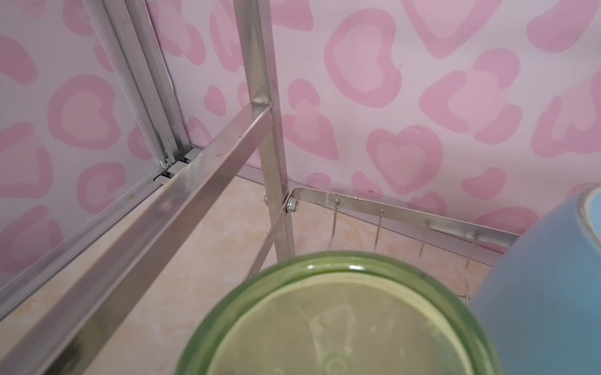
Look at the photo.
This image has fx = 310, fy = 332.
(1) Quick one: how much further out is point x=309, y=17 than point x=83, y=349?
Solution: 17.8 cm
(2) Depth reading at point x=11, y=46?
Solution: 29.4 cm
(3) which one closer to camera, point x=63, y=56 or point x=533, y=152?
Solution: point x=533, y=152
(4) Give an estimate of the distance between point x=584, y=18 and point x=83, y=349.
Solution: 28.7 cm
